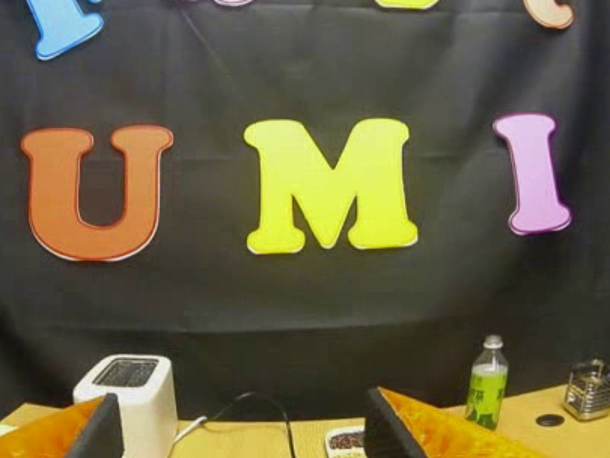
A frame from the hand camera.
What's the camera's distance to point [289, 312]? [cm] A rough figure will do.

90 cm

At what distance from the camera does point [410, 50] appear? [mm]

907 mm

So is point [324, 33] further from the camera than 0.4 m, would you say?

Yes

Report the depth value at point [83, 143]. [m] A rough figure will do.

0.84 m

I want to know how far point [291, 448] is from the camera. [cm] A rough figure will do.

70 cm

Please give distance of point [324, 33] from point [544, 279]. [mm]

730 mm

